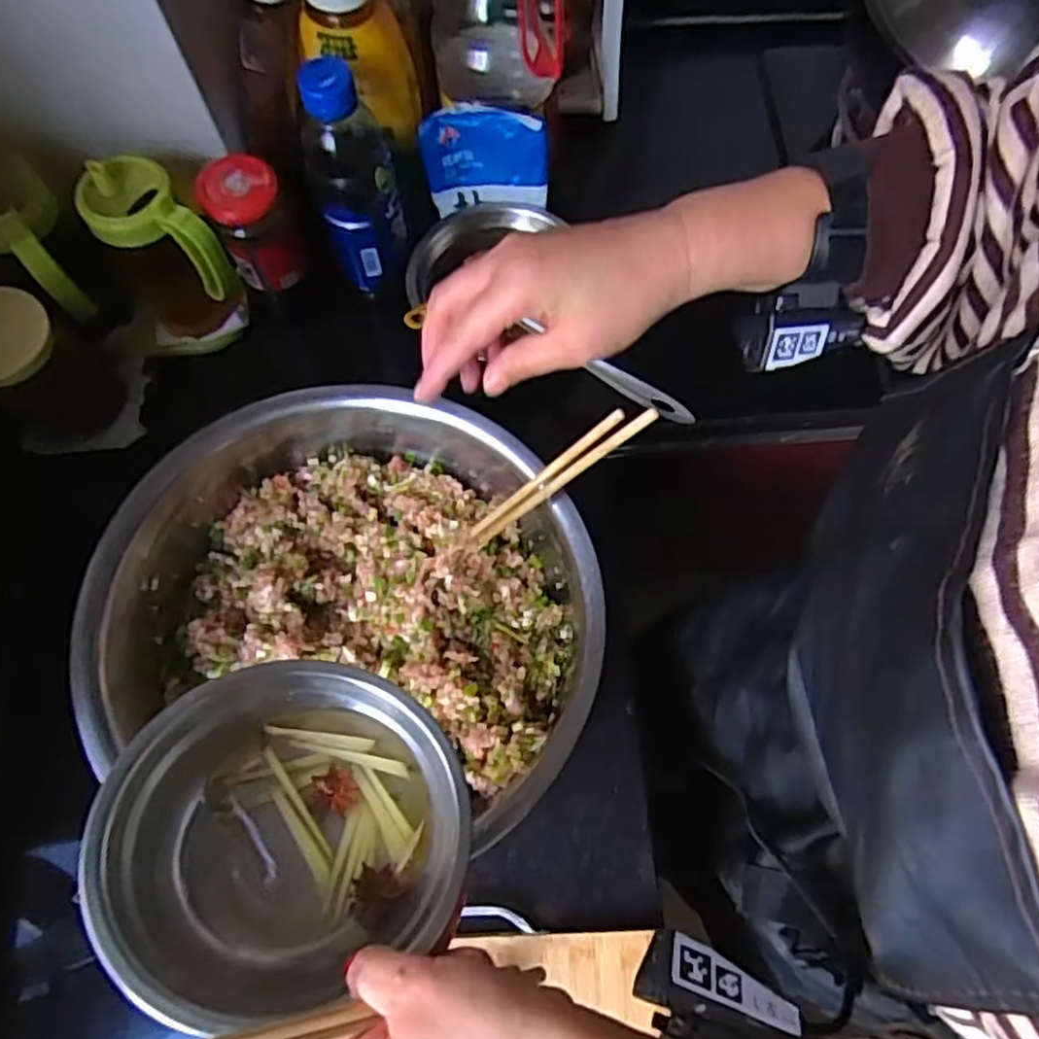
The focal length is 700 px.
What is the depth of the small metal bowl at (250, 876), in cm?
35.1
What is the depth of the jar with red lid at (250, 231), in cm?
59.9
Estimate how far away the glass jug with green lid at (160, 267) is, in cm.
60.4
